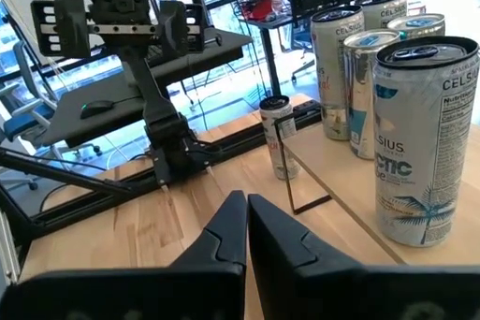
[request] Which is farther away in this picture, the white can located at x=275, y=105 or the silver can located at x=427, y=70?
[reply] The white can.
[request] Need the silver can located at x=427, y=70's length. No need to be exact.
[reply] 16 centimetres.
